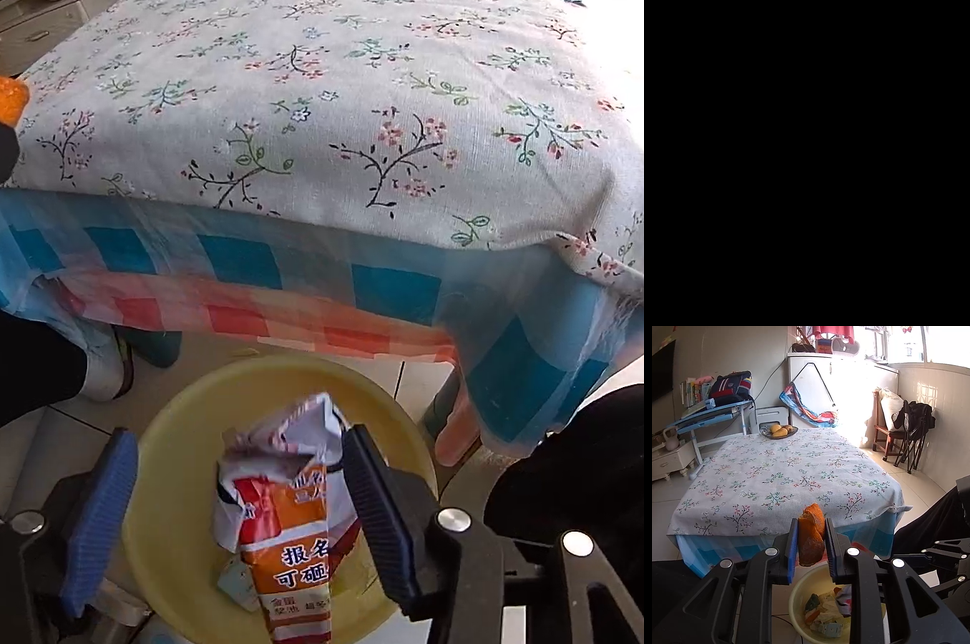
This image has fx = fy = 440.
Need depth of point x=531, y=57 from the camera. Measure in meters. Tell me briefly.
0.196 m or so.
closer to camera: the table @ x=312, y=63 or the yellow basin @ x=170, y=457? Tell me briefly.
The table.
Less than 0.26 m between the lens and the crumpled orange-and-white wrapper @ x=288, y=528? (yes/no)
yes
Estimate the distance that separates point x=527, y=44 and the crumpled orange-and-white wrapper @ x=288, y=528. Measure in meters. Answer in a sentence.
I get 0.277 m.
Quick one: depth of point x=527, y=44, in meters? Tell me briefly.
Around 0.205 m.
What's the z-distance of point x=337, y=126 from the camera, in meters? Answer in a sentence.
The depth is 0.174 m.
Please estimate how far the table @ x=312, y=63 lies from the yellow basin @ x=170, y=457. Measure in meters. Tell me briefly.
roughly 0.289 m
